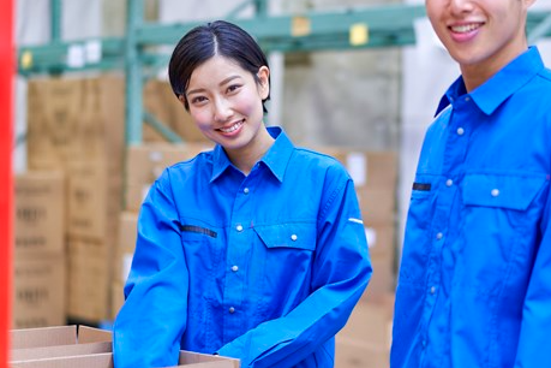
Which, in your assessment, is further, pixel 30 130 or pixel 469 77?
pixel 30 130

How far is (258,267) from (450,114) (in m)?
0.56

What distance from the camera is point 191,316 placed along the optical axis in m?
2.15

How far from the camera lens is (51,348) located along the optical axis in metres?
1.84

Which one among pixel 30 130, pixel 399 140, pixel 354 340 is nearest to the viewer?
pixel 354 340

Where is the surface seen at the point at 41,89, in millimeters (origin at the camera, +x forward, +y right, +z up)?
(7248, -1608, 648)

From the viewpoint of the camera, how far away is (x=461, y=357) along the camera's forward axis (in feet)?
5.21

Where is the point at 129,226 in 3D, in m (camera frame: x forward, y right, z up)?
(5.67, -0.79, -0.23)

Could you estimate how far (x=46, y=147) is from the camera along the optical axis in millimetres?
7244

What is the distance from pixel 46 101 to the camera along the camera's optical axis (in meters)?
7.26

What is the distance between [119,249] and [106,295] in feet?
2.46

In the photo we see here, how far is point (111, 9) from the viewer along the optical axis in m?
7.56

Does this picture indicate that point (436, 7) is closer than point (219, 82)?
Yes

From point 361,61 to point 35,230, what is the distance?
8.22 feet

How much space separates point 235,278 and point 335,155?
321cm

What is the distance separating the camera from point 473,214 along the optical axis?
162cm

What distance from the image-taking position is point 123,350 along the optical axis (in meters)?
1.88

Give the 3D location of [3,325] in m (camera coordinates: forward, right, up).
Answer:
(1.13, -0.29, -0.15)

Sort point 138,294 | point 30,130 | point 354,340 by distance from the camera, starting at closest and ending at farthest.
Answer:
1. point 138,294
2. point 354,340
3. point 30,130

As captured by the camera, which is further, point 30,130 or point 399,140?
point 30,130

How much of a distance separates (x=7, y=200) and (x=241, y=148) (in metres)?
1.08

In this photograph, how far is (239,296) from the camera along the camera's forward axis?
6.98ft

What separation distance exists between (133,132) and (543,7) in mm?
2413
